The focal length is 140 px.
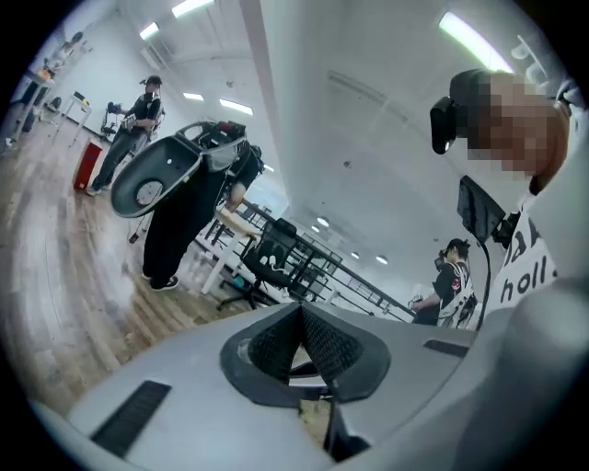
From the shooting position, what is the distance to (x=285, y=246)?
187.5cm

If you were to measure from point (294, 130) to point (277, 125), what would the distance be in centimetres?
53.7

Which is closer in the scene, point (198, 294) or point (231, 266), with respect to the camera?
point (198, 294)

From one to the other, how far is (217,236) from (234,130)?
1780 millimetres

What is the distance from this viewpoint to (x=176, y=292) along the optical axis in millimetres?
918

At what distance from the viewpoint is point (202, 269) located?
58.80 inches

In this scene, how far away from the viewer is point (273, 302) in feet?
6.03

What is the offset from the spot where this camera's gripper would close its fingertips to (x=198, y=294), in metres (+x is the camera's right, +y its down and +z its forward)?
(-0.931, 0.504, 0.977)

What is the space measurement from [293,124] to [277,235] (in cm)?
191.1

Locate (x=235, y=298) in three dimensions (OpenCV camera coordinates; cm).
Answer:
(-61.4, 62.7, 124.8)

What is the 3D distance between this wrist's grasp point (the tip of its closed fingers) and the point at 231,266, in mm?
2078

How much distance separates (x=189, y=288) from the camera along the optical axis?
3.507 ft

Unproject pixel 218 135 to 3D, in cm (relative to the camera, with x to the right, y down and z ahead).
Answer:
(-49.0, -62.3, 69.3)

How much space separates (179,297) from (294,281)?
4.953 feet

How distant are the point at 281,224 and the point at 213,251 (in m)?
1.15

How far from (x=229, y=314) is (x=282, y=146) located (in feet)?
8.88

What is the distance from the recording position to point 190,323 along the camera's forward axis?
767 mm

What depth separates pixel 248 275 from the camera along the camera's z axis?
1.89 metres

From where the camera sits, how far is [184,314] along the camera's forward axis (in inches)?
31.45

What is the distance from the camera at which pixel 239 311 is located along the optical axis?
4.173 feet

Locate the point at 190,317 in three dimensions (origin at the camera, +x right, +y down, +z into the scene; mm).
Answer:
(-806, 628, 816)
